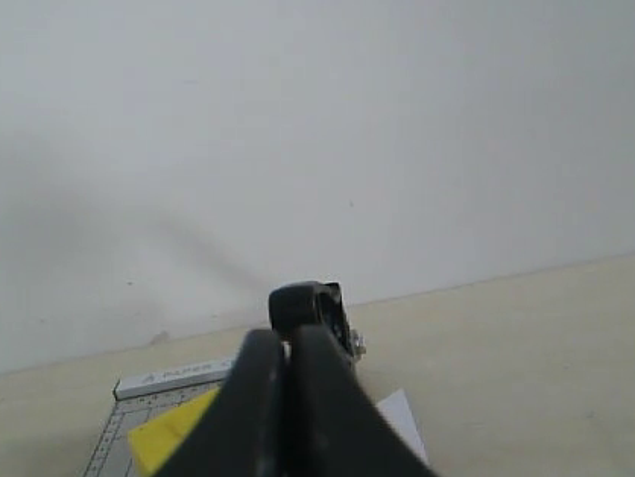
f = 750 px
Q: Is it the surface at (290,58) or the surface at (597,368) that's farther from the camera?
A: the surface at (290,58)
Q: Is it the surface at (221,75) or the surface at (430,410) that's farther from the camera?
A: the surface at (221,75)
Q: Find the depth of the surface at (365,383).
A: 59.8 cm
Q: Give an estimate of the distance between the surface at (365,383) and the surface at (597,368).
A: 16.9 cm
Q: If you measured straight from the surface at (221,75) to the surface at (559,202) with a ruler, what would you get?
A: 32.1 cm
